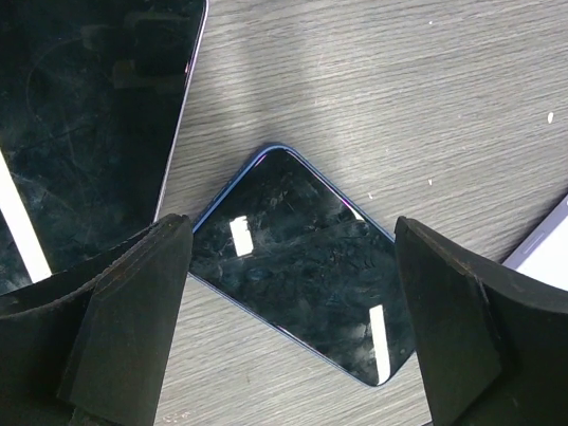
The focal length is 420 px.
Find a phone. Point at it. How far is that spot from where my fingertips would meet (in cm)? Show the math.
Where the fingertips would meet: pixel (292, 225), depth ≈ 14.9 cm
Phone: pixel (282, 243), depth ≈ 19.0 cm
Ahead = object depth - fingertip depth = 19.0 - 14.9 = 4.1 cm
Right of the fingertips ≈ -0.5 cm
Down from the fingertips ≈ 1.3 cm
Straight-line distance = √(ahead² + right² + down²) = √(4.1² + (-0.5)² + 1.3²) = 4.3 cm
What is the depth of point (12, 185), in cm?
14.7
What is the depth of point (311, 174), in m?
0.185
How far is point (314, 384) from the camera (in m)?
0.230
